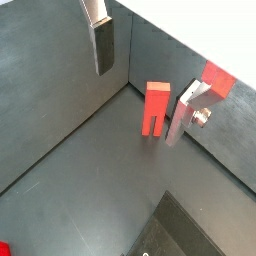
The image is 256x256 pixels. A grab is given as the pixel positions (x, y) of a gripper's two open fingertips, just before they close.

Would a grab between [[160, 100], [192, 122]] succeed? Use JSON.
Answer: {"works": false, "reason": "finger_hits_object"}

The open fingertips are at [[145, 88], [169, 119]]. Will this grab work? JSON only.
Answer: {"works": true}

